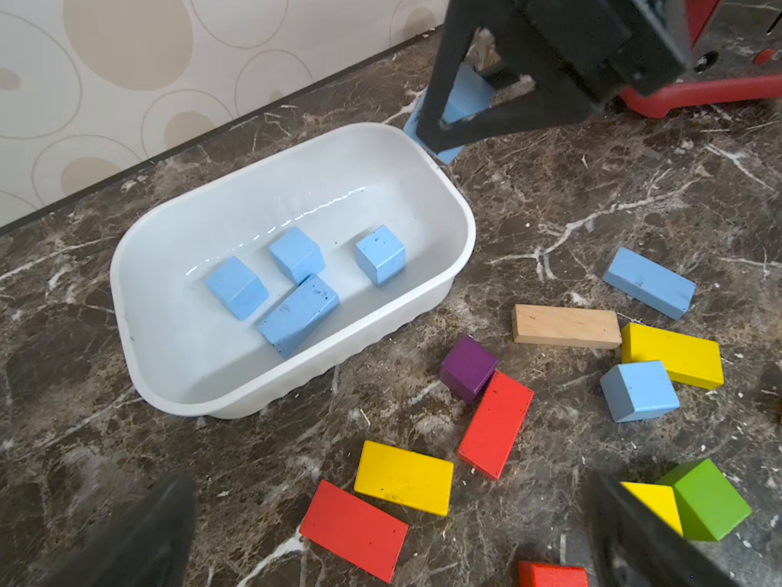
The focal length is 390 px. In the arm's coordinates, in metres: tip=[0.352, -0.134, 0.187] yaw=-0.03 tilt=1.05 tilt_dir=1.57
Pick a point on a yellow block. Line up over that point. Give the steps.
Yellow block: pixel (404, 477)
Where the gripper would land: (406, 521)
Gap right in the image ≈ -0.001 m
Gap up in the image ≈ 0.022 m
Image right, in the arm's axes = (cos(yaw), sin(yaw)) = (cos(-0.03), sin(-0.03)) = (1.000, -0.030)
Image up, in the arm's axes = (-sin(yaw), cos(yaw)) = (0.030, 1.000)
Move = gap right × image right + gap up × image up = -0.001 × (1.000, -0.030) + 0.022 × (0.030, 1.000) = (0.000, 0.022) m
Target = tip + move = (0.352, -0.134) + (0.000, 0.022) = (0.352, -0.112) m
Length of the move = √(0.000² + 0.022²) = 0.022 m
Lined up before the move (within 0.02 m)? 0.022 ≥ 0.02, so no
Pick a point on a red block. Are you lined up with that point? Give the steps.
Red block: pixel (353, 529)
Where the gripper would land: (406, 521)
Gap right in the image ≈ -0.031 m
Gap up in the image ≈ -0.005 m
Image right, in the arm's axes = (cos(yaw), sin(yaw)) = (cos(-0.03), sin(-0.03)) = (1.000, -0.030)
Image up, in the arm's axes = (-sin(yaw), cos(yaw)) = (0.030, 1.000)
Move = gap right × image right + gap up × image up = -0.031 × (1.000, -0.030) + (-0.005) × (0.030, 1.000) = (-0.031, -0.004) m
Target = tip + move = (0.352, -0.134) + (-0.031, -0.004) = (0.321, -0.138) m
Length of the move = √((-0.031)² + (-0.004)²) = 0.031 m
Lined up (within 0.02 m)? 0.031 ≥ 0.02, so no
